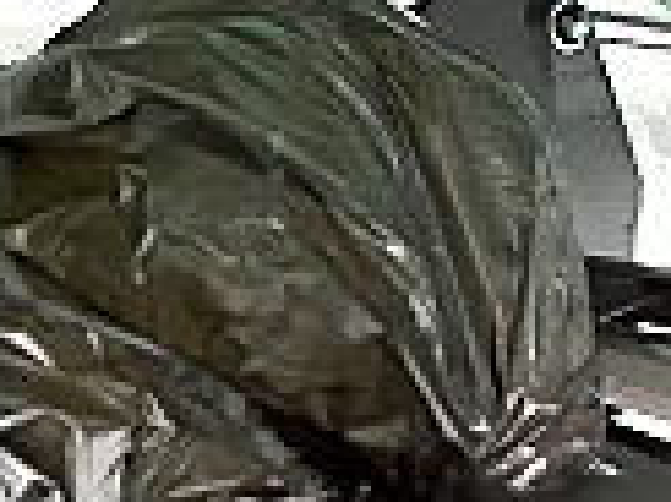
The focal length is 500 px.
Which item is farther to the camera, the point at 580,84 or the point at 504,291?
the point at 580,84

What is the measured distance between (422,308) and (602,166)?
0.575 m

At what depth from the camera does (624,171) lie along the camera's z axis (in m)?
0.618

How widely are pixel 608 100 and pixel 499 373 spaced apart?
590mm

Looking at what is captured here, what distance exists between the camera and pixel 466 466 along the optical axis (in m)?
0.124

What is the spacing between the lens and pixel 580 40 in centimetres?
57.8

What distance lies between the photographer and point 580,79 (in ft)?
1.948

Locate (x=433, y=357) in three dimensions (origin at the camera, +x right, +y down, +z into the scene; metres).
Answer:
(0.024, 0.026, 0.124)

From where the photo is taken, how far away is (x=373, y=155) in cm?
13.9

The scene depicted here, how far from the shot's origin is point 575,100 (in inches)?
23.38

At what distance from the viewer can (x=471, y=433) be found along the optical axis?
0.126 meters

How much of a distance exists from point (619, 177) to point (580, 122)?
8.3 centimetres

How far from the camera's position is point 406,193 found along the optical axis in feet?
0.451

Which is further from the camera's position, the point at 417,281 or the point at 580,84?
the point at 580,84

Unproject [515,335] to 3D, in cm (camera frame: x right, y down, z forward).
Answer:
(4.8, 2.3, 13.5)

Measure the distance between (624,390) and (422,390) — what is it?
157 mm

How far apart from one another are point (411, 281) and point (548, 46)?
549 millimetres

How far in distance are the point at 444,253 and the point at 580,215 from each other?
20.70 inches

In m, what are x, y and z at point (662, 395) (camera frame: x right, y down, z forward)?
(0.141, 0.063, 0.223)

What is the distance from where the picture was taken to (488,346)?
131mm

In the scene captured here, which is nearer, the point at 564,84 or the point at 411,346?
the point at 411,346
